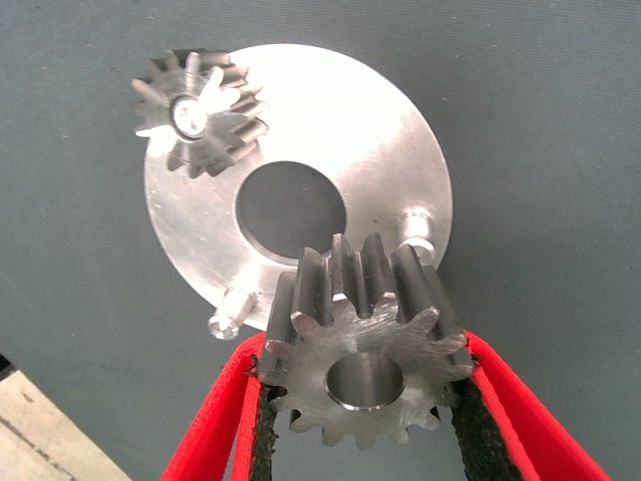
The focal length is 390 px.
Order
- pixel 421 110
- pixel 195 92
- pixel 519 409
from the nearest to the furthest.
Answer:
pixel 519 409 < pixel 195 92 < pixel 421 110

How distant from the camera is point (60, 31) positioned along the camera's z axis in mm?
153

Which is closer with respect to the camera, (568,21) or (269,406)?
(269,406)

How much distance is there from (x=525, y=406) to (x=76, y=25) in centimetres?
19.5

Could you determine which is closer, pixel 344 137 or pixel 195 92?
pixel 195 92

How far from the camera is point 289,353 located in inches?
2.87

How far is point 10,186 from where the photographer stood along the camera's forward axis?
0.19 m

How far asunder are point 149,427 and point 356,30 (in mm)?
279

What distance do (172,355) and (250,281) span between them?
87 mm

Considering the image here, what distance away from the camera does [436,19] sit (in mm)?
131

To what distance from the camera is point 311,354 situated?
0.240ft

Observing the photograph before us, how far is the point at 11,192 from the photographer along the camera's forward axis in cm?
19.3

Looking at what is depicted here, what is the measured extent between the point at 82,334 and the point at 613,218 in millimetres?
285

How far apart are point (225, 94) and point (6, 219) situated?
162 millimetres

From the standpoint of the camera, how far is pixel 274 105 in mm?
146

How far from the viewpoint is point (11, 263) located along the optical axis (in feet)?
0.71

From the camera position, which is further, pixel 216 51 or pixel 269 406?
pixel 216 51

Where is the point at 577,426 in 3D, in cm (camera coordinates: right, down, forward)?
(13.7, 9.7, 20.6)

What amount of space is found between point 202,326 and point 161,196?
0.08 m

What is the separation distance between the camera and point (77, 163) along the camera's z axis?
179 millimetres

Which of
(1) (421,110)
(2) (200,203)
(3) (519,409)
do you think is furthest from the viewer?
(2) (200,203)

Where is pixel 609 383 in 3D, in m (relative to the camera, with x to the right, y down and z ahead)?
(0.142, 0.068, 0.190)

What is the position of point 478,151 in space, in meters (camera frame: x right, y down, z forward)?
(0.060, -0.037, 0.149)
